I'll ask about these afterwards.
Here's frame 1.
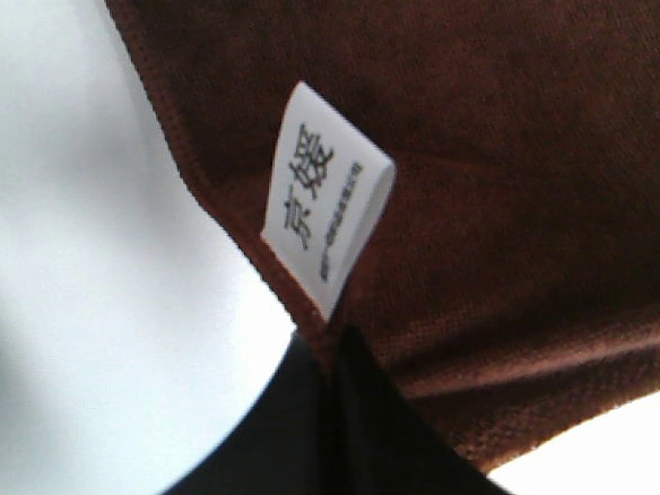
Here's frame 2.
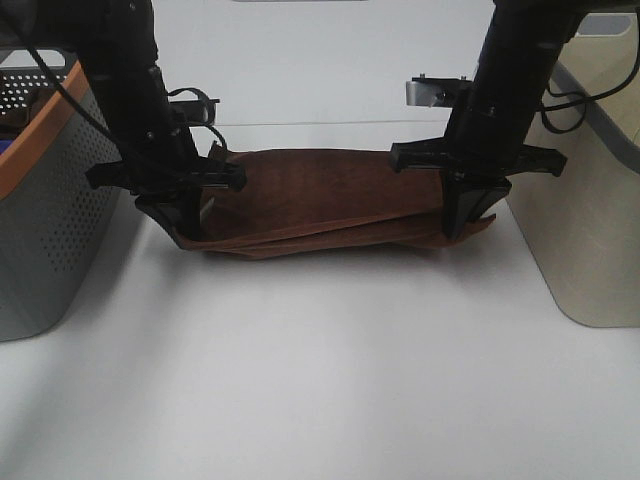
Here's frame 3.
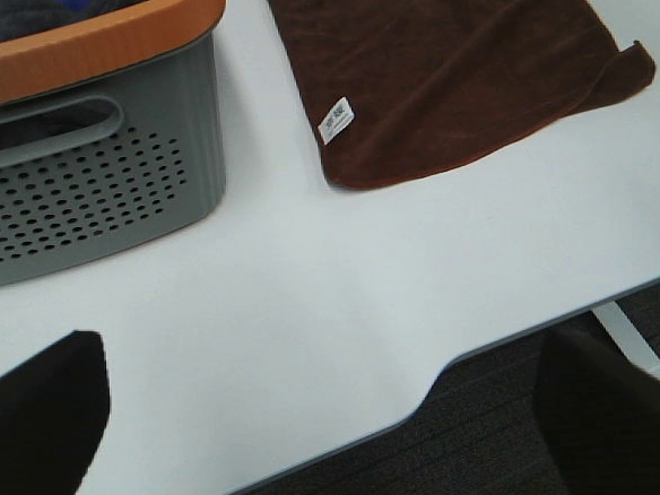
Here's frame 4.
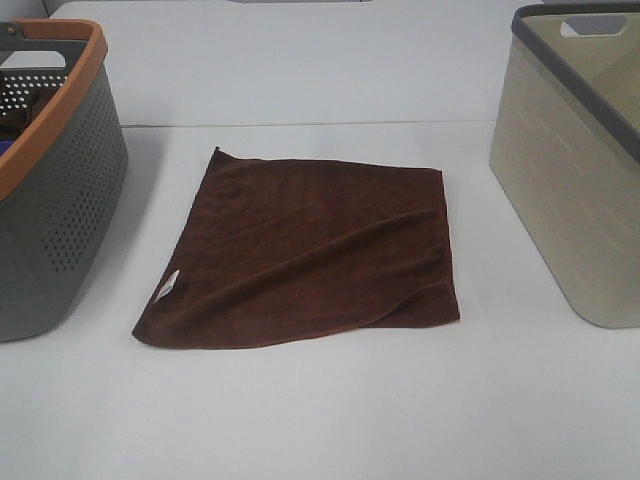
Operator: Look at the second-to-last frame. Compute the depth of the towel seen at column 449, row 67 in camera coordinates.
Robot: roughly 510 mm
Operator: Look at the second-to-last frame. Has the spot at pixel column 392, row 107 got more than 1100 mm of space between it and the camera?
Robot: no
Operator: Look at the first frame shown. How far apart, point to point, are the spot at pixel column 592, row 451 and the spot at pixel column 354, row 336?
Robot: roughly 182 mm
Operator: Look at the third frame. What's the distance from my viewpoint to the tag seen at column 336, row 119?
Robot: roughly 458 mm
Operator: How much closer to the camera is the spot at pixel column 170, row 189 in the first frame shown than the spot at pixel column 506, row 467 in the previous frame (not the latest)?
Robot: 914 mm
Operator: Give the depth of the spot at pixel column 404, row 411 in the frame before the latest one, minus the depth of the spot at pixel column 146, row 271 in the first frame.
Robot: 191 mm
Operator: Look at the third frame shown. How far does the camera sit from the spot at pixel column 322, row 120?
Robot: roughly 479 mm
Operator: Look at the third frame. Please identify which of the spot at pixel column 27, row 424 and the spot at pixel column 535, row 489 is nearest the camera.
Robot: the spot at pixel column 27, row 424
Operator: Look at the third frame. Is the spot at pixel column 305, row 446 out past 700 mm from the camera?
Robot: no
